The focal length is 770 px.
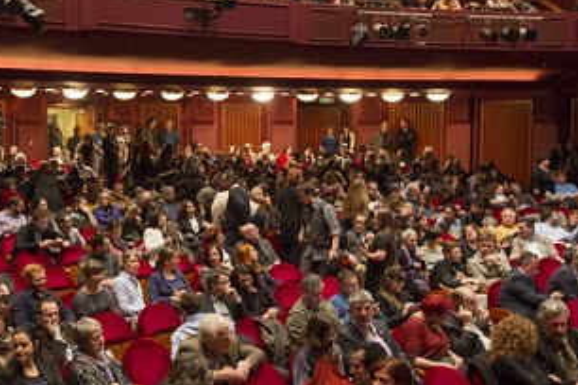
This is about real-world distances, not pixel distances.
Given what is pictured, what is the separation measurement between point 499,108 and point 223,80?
760 centimetres

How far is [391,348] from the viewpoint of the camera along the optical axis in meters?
5.15

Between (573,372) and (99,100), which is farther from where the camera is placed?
(99,100)

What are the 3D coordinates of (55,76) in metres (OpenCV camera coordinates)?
(-3.66, -1.83, 11.67)

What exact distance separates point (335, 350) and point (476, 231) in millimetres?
3873

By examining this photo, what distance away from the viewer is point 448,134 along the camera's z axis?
19008 mm

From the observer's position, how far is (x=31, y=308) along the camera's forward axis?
509cm

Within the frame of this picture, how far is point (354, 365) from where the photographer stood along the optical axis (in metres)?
3.92

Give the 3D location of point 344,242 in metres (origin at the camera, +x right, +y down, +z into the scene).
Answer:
(0.55, 0.50, 7.99)

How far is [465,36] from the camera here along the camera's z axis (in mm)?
13542

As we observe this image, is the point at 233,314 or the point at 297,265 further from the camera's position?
the point at 297,265

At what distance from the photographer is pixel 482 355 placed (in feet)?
16.3

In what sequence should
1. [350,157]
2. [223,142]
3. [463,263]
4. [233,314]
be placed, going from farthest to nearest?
[223,142], [350,157], [463,263], [233,314]

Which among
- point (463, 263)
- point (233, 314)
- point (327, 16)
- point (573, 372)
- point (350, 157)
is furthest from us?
point (350, 157)

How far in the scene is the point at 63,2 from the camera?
999 centimetres

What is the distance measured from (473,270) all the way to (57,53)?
6532 millimetres

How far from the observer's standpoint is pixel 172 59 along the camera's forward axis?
38.3 ft

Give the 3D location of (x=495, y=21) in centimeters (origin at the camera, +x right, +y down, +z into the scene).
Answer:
(349, -294, 1365)

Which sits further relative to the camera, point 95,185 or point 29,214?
point 95,185

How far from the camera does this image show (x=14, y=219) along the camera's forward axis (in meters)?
8.01

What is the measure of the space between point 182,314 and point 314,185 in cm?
313

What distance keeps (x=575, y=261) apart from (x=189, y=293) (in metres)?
3.70

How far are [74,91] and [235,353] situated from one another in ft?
39.4
